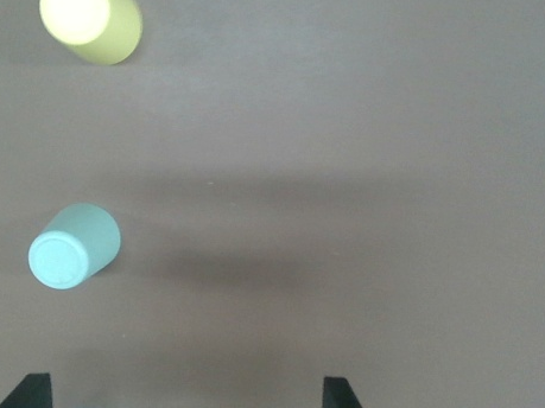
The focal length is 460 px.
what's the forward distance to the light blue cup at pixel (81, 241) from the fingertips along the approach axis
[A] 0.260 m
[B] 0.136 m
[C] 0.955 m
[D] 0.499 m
A
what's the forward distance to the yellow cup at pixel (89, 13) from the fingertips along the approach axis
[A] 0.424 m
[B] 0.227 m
B
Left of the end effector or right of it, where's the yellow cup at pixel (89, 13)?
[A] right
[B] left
B
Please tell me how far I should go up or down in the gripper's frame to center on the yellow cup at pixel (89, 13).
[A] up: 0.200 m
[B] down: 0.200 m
A
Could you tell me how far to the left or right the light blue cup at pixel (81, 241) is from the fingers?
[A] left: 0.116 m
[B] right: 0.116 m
A
